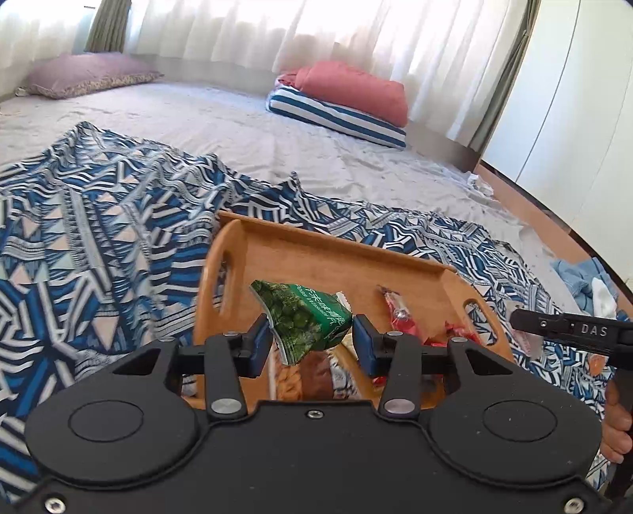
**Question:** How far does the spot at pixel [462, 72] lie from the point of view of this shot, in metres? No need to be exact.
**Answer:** approx. 1.35 metres

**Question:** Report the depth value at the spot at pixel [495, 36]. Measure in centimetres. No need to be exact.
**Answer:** approx. 118 centimetres

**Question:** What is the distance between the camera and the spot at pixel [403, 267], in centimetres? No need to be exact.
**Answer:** approx. 43 centimetres

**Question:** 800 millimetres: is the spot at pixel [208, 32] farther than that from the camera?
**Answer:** yes

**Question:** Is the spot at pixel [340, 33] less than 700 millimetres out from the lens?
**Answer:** no

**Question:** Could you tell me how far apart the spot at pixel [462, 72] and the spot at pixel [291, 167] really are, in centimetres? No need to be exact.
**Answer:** approx. 145 centimetres

